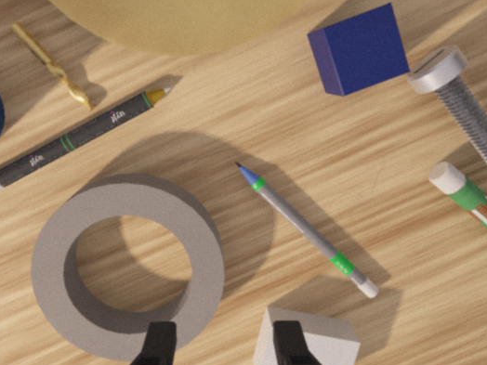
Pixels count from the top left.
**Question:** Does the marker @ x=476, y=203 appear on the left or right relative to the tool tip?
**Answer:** right

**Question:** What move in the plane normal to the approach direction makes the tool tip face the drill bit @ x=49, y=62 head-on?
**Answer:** 10.0 centimeters to the left, then 9.6 centimeters up

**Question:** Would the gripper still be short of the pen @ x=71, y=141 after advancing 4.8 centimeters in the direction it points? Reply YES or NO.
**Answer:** YES

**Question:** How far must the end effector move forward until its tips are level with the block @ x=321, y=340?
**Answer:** 10.4 centimeters

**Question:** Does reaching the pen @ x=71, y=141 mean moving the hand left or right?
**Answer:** left

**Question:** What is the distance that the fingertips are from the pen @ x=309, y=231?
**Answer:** 13.0 centimeters

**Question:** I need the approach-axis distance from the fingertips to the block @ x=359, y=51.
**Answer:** 8.8 centimeters

